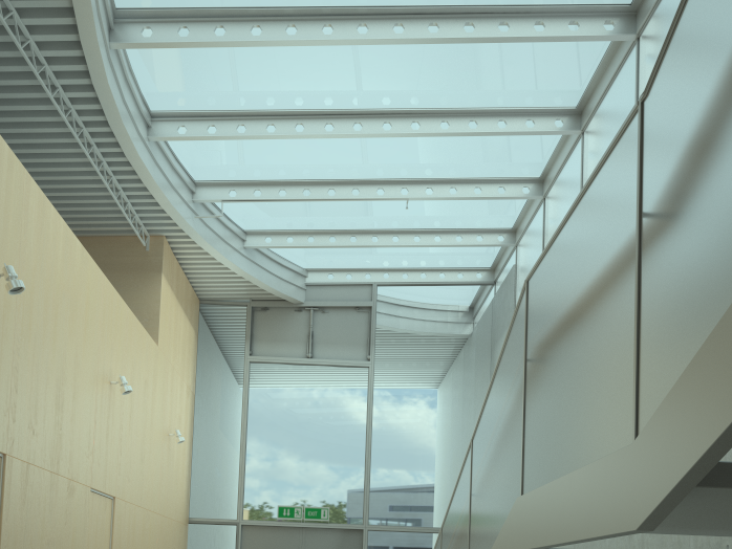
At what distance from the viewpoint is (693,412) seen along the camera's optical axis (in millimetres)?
2043

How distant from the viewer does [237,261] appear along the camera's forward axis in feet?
42.3

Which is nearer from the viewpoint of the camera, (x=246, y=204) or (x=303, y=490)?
(x=246, y=204)

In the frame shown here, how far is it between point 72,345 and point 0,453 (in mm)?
1819

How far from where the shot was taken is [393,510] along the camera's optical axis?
1366 cm

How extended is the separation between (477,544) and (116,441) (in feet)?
17.4

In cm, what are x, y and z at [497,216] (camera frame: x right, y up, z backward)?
(180, 74, -1287)

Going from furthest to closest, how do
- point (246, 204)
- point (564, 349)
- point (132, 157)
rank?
point (246, 204)
point (132, 157)
point (564, 349)

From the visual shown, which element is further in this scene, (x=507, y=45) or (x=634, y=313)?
(x=507, y=45)

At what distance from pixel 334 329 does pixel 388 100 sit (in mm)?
5520

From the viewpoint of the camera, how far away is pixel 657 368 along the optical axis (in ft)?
7.80

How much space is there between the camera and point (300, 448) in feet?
45.7

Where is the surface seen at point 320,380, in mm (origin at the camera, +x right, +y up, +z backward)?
(-728, -1661, -14316)

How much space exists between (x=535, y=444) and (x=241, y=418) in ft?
35.4

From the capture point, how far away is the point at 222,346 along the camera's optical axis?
14449 mm

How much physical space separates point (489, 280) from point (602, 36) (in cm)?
683

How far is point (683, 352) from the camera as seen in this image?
2209mm

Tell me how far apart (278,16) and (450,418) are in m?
7.53

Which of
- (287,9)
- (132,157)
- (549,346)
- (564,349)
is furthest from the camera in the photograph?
(132,157)

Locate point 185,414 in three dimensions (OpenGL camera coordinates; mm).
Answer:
(-2698, -2032, -13232)

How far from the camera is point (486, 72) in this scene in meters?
9.38

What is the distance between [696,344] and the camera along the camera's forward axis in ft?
6.99

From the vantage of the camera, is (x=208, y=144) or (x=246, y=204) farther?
(x=246, y=204)
